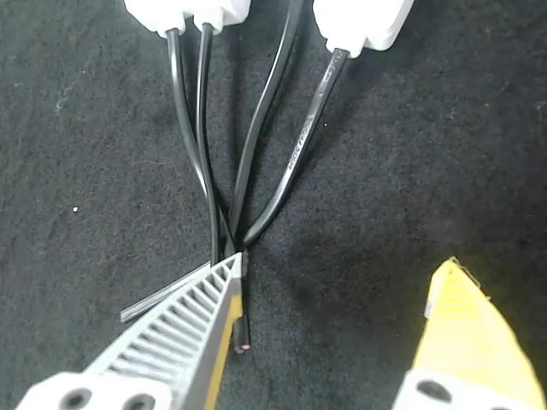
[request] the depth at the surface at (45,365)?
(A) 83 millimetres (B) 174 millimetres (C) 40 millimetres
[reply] B
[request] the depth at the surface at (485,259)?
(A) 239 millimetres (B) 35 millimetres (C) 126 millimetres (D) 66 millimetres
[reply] C
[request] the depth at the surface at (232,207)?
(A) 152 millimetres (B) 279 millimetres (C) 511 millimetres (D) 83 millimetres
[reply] A
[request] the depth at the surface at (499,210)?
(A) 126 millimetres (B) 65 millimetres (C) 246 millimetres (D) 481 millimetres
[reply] A
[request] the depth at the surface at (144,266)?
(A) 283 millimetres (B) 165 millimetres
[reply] B
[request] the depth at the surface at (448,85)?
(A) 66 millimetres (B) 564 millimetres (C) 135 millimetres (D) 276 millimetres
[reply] C
